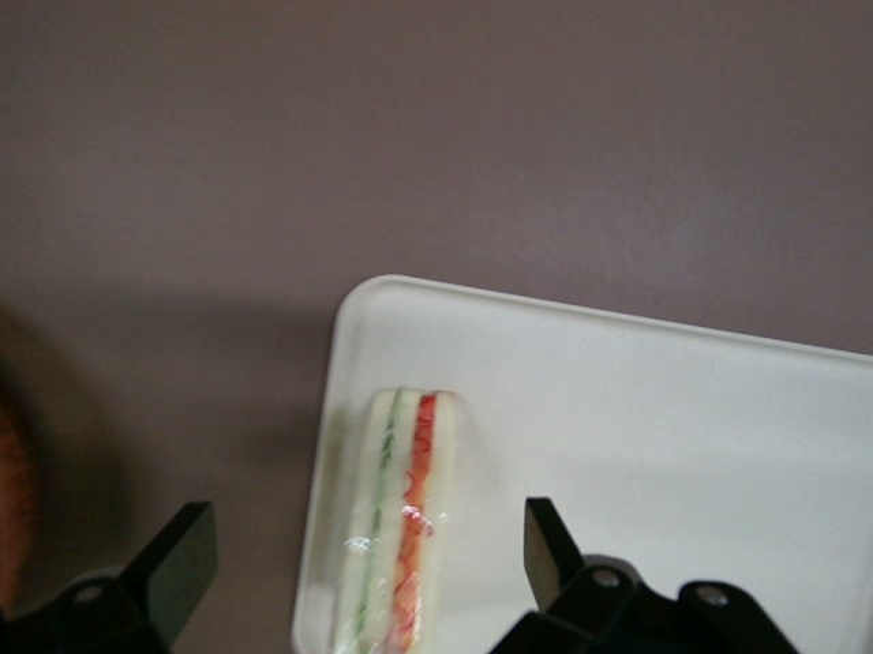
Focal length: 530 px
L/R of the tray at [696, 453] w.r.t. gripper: right
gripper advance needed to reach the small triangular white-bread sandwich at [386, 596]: 85 millimetres
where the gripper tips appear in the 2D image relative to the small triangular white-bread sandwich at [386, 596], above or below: above
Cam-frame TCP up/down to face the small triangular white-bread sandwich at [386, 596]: down
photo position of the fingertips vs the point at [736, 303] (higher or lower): lower
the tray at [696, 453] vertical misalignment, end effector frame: down 51 millimetres
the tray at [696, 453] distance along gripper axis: 164 millimetres
